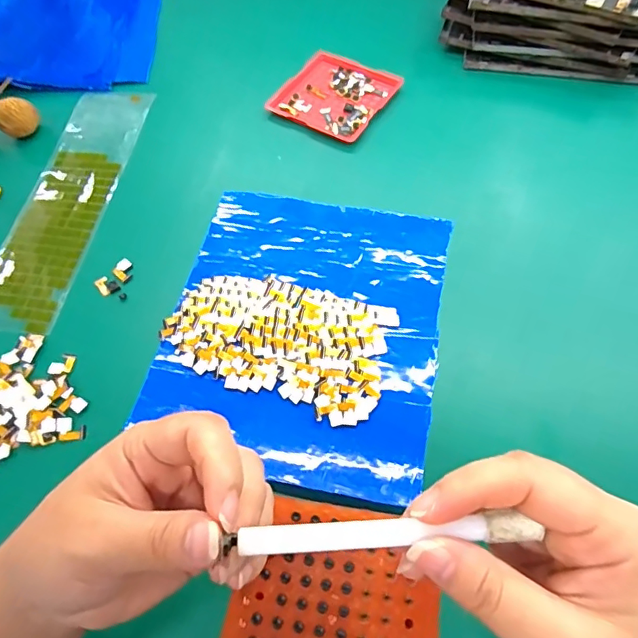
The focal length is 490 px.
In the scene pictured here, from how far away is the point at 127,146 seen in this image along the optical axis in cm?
46.1

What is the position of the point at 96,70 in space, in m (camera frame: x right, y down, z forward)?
(-0.236, -0.262, 0.523)

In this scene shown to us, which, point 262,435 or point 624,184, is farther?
point 624,184

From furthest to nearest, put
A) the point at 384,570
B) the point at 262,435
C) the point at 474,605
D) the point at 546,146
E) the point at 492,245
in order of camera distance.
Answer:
1. the point at 546,146
2. the point at 492,245
3. the point at 262,435
4. the point at 384,570
5. the point at 474,605

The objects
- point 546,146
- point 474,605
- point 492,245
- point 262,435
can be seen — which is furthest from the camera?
point 546,146

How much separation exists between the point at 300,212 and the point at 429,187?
0.117m

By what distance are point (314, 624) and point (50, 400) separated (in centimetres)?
23.3

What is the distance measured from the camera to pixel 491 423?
32.7 centimetres

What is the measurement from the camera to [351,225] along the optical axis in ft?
1.332

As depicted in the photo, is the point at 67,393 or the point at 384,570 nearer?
the point at 384,570

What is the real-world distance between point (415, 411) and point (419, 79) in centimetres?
34.0

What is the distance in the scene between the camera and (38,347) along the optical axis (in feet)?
1.179

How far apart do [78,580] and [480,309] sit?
302 millimetres

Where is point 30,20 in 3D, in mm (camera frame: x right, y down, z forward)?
(-331, -342, 567)

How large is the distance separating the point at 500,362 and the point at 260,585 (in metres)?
0.220

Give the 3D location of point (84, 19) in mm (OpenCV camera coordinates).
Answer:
(-273, -349, 577)

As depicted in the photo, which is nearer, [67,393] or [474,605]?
[474,605]

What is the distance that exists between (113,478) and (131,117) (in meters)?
0.401

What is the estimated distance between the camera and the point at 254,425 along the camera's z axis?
328mm

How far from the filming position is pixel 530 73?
0.486m

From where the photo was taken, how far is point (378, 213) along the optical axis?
40.9 cm

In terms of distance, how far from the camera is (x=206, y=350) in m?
0.353

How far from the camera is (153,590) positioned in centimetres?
20.7
